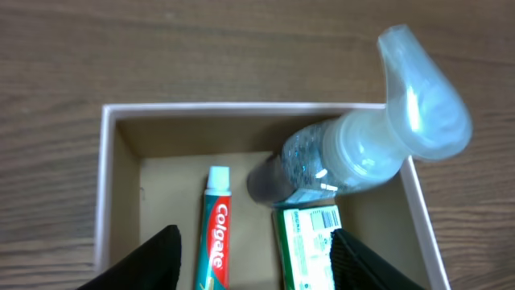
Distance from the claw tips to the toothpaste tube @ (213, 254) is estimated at 0.116 meters.
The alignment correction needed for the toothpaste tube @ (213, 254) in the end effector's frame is 0.033 meters left and 0.087 meters down.
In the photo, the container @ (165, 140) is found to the left of the gripper.
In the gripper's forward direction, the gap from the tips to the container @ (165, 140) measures 0.103 meters.
